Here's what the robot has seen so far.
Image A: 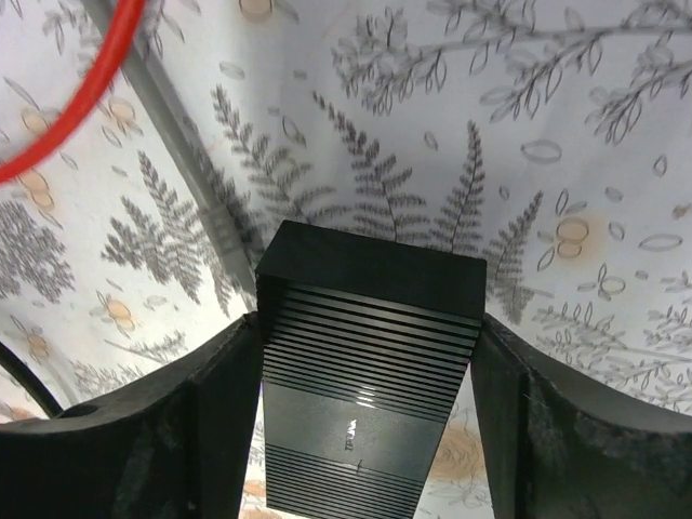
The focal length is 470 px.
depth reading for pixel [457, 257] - 14.1 centimetres
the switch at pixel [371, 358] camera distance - 13.8 centimetres
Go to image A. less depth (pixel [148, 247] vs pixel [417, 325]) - pixel [417, 325]
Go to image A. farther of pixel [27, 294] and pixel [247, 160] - pixel [27, 294]
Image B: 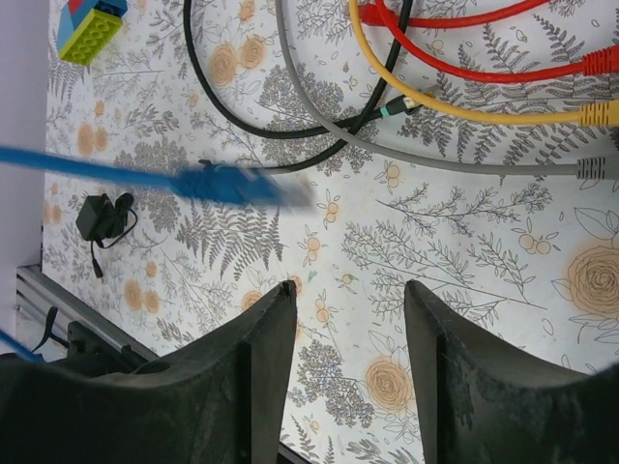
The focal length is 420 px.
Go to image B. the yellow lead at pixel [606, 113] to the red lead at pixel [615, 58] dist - 2.9 centimetres
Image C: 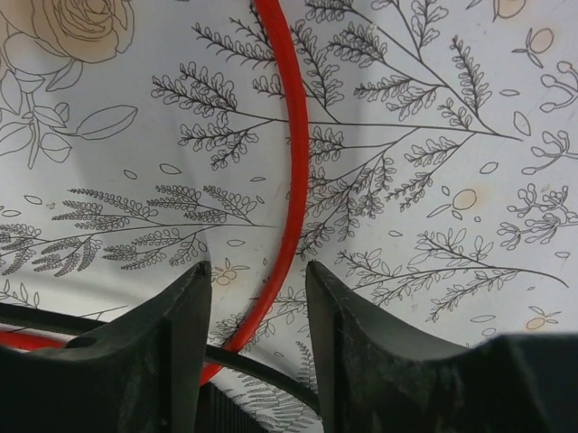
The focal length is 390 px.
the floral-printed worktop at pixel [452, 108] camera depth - 13.0 centimetres
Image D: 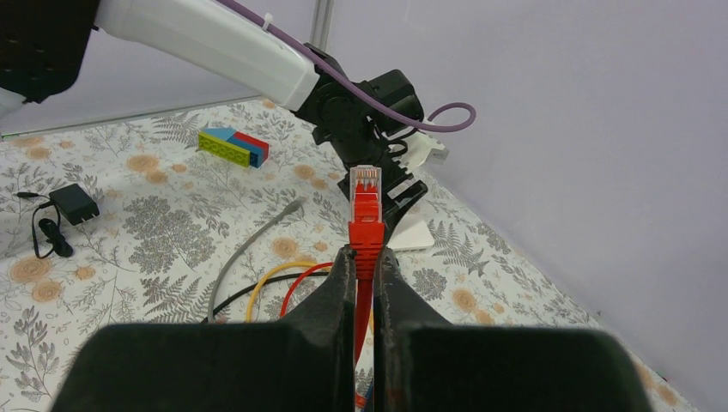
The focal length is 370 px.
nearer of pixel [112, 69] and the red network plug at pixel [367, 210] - the red network plug at pixel [367, 210]
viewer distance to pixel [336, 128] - 42.6 centimetres
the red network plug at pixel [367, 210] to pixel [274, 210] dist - 49.0 centimetres
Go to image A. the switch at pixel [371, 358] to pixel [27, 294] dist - 16.3 centimetres
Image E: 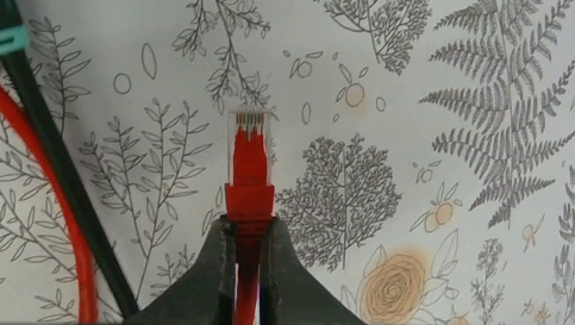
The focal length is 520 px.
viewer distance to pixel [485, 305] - 28.4 centimetres
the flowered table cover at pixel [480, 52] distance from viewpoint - 23.4 centimetres
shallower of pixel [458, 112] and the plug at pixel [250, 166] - the plug at pixel [250, 166]
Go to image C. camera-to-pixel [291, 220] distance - 14.1 centimetres
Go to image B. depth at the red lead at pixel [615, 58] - 20.3 centimetres
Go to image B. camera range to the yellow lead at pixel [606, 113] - 20.6 centimetres
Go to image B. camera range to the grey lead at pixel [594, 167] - 21.3 centimetres
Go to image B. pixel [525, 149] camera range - 24.7 centimetres
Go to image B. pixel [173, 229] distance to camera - 48.0 centimetres
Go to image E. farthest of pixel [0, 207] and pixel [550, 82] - pixel [550, 82]
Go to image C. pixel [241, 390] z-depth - 19.2 centimetres
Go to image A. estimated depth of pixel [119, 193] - 16.4 centimetres
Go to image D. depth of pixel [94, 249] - 48.0 centimetres
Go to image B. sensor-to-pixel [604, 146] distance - 22.0 centimetres
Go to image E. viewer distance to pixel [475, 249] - 26.8 centimetres
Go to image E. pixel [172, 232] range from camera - 18.3 centimetres
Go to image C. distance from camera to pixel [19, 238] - 13.1 centimetres
